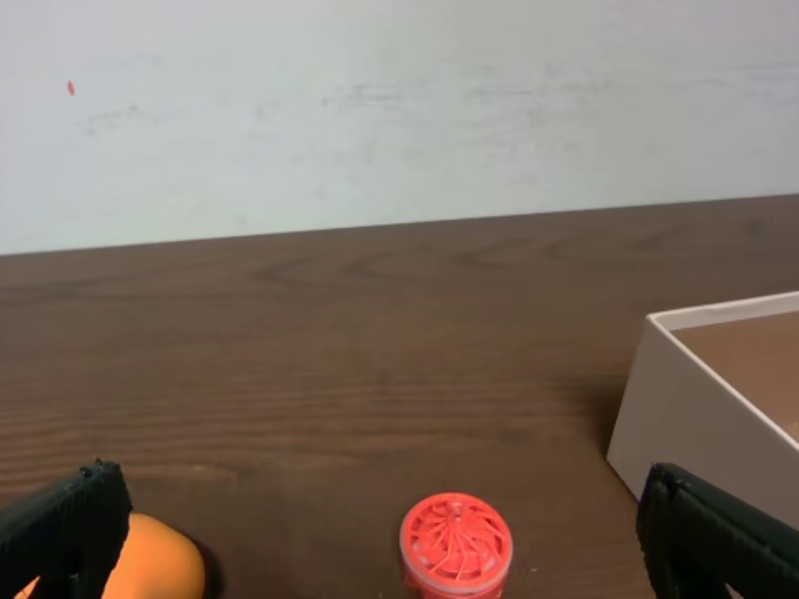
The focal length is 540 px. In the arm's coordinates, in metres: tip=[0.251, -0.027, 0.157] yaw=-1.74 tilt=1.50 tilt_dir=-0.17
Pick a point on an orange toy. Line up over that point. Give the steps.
Orange toy: pixel (158, 571)
Going straight down, the gripper lands: below the image
Offset right in the image ~ -0.086 m
Offset up in the image ~ 0.063 m
Image right, in the arm's axes = (cos(yaw), sin(yaw)) = (cos(-1.74), sin(-1.74)) = (-0.168, -0.986)
Image up, in the arm's axes = (-sin(yaw), cos(yaw)) = (0.986, -0.168)
Move = offset right * image right + offset up * image up = -0.086 * (-0.168, -0.986) + 0.063 * (0.986, -0.168) = (0.077, 0.074) m
Goal = tip + move = (0.251, -0.027) + (0.077, 0.074) = (0.328, 0.047) m
Length of the move = sqrt(0.077**2 + 0.074**2) = 0.107 m
Lined up already (within 0.02 m)? 0.107 >= 0.02, so no
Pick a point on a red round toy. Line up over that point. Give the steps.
Red round toy: pixel (455, 531)
Going straight down, the gripper lands: below the image
Offset right in the image ~ 0.036 m
Offset up in the image ~ 0.096 m
Image right, in the arm's axes = (cos(yaw), sin(yaw)) = (cos(-1.74), sin(-1.74)) = (-0.168, -0.986)
Image up, in the arm's axes = (-sin(yaw), cos(yaw)) = (0.986, -0.168)
Move = offset right * image right + offset up * image up = 0.036 * (-0.168, -0.986) + 0.096 * (0.986, -0.168) = (0.089, -0.052) m
Goal = tip + move = (0.251, -0.027) + (0.089, -0.052) = (0.340, -0.079) m
Length of the move = sqrt(0.089**2 + (-0.052)**2) = 0.103 m
Lined up already (within 0.02 m)? 0.103 >= 0.02, so no
